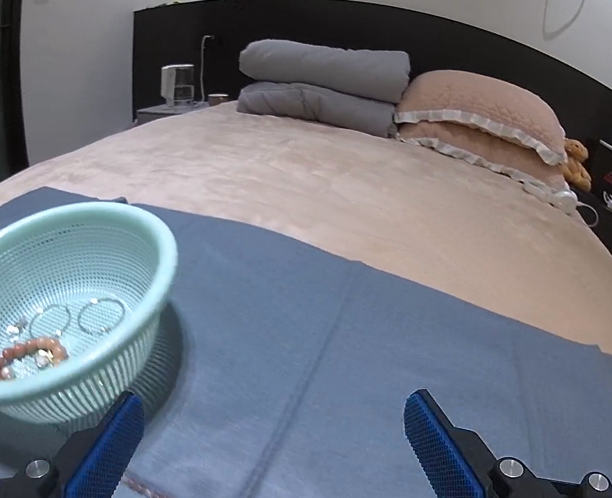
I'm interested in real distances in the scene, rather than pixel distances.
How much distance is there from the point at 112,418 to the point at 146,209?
42.0 centimetres

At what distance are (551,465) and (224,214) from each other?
1.509 ft

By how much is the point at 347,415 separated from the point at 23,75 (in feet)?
6.349

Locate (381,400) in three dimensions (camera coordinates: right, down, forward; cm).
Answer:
(5.7, 10.8, 23.8)

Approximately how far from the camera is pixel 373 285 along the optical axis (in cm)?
35.7

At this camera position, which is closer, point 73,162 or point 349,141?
point 73,162

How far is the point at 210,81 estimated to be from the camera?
1.694 meters

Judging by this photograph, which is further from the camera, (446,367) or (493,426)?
(446,367)

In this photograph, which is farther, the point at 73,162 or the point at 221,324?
the point at 73,162

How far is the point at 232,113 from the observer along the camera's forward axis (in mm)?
1206

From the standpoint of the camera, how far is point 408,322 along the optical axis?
1.039 feet

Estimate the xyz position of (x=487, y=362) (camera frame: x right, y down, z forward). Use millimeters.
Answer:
(169, 97, 285)

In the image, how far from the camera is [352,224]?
19.25 inches

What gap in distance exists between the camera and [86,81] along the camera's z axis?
5.097 ft

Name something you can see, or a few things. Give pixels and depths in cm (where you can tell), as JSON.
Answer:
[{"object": "small bedside table", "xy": [158, 114]}, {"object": "big bed", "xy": [328, 192], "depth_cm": 58.7}, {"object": "small teddy bear", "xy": [577, 161]}, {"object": "dark headboard", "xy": [444, 25], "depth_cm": 123.1}]

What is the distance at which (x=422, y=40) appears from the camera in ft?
4.248

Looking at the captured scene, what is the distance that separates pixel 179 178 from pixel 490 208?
0.619 metres

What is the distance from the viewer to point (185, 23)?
160.3cm
